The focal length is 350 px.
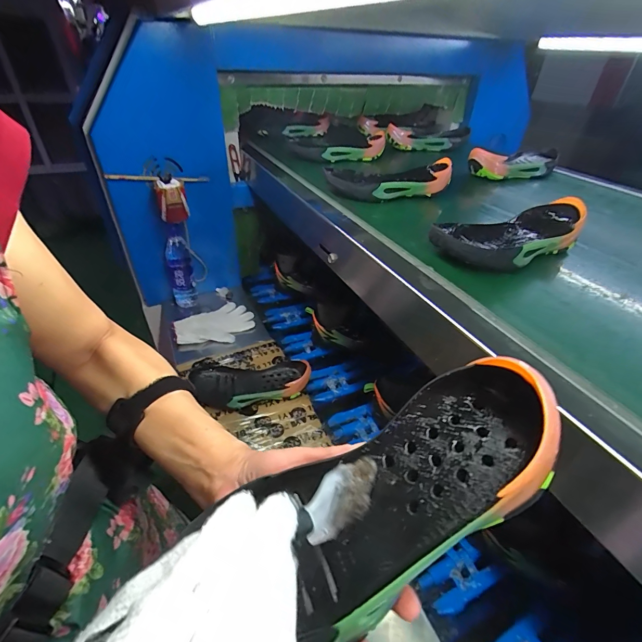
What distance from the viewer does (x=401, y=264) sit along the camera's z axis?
0.462 metres

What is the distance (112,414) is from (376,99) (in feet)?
3.326

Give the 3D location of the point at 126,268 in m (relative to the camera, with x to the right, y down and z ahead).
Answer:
(-0.525, -0.141, 0.949)

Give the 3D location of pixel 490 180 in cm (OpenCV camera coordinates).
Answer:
(36.8, -30.4, 76.5)

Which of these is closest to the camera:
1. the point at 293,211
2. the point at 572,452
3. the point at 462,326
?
the point at 462,326

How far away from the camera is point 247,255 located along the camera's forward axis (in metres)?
1.166

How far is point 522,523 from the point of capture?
1.667 feet

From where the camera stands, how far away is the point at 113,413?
325 mm

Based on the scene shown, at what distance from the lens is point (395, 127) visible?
0.947m

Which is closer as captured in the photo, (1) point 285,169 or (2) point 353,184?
(2) point 353,184

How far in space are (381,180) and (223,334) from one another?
0.524m

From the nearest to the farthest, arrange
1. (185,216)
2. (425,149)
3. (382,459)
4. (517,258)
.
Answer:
(382,459) < (517,258) < (185,216) < (425,149)

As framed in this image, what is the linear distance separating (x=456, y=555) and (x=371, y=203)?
1.973 feet

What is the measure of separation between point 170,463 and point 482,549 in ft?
1.721

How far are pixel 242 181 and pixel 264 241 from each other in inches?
7.65

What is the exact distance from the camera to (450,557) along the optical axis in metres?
0.554

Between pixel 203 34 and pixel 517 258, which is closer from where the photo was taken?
pixel 517 258

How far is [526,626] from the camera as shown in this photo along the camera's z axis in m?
0.497

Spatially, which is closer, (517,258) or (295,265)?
(517,258)

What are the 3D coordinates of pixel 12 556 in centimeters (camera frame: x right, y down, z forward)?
(-16.5, 12.6, 18.9)

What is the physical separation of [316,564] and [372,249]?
36.9cm

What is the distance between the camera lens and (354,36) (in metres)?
0.755

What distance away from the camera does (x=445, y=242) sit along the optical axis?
1.472ft
